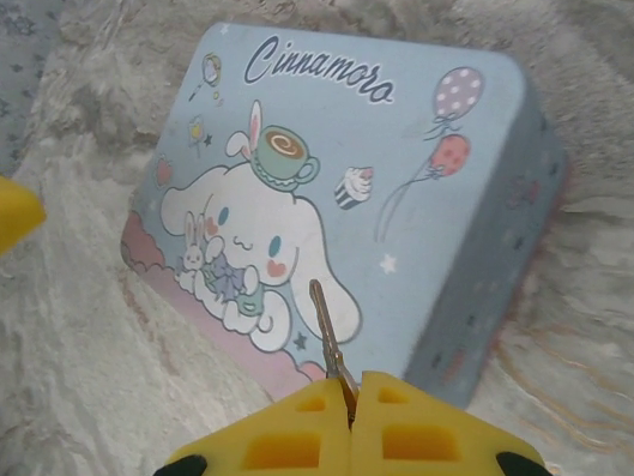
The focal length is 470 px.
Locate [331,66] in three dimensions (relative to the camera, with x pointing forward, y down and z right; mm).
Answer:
(167, -62, 5)

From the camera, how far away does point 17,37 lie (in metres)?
0.617

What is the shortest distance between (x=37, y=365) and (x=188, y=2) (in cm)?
35.0

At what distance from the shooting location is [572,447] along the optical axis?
6.49 inches

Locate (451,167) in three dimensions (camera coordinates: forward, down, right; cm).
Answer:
(13.2, -2.0, 3.9)

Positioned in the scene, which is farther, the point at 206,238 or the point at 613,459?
the point at 206,238

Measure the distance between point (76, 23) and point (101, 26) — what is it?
0.076m

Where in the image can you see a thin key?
(326, 338)

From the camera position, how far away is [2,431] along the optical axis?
0.457 metres

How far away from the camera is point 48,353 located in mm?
432

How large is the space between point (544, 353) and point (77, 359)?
1.198 feet

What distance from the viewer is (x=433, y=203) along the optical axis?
5.28 inches

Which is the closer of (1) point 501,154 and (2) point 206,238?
(1) point 501,154

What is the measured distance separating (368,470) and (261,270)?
0.381ft

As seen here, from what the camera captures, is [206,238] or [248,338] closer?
[248,338]

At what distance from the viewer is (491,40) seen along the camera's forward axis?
0.699 feet

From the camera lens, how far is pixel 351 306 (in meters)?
0.144

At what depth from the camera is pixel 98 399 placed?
365mm
